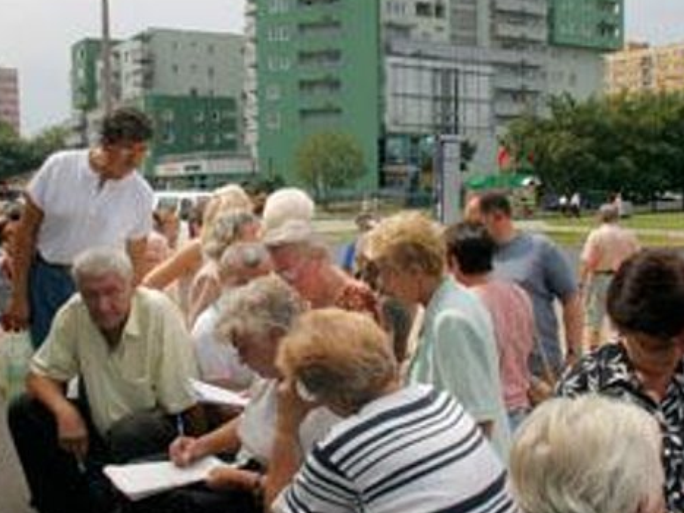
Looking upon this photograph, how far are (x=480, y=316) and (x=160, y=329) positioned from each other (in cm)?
167

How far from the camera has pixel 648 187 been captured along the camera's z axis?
229 feet

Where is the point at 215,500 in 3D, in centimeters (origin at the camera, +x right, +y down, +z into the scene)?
(-45, 86, 332)

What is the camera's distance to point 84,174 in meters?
5.22

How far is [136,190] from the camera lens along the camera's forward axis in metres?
5.54

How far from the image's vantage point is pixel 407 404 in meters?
2.43

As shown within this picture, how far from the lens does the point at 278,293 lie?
132 inches

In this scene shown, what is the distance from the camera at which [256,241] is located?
192 inches

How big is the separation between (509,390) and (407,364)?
970mm

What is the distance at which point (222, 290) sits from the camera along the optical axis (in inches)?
201

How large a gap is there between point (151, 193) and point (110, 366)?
158 centimetres

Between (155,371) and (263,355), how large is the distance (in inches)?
47.6

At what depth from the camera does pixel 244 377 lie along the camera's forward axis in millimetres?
4716

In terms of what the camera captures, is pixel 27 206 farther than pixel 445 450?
Yes

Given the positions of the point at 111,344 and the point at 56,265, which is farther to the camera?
the point at 56,265

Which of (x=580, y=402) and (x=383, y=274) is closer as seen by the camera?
(x=580, y=402)

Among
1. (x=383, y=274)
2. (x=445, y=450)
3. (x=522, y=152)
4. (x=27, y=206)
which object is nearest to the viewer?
(x=445, y=450)

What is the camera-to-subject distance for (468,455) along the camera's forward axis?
2.37 meters

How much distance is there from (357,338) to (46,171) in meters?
3.21

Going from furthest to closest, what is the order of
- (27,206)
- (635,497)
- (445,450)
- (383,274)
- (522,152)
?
(522,152), (27,206), (383,274), (445,450), (635,497)

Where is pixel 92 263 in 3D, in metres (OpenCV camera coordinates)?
(-1.14, 0.03, 4.26)

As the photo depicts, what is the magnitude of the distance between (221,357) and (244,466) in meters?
1.40

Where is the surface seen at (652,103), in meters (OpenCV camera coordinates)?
(23.99, -11.86, 72.30)
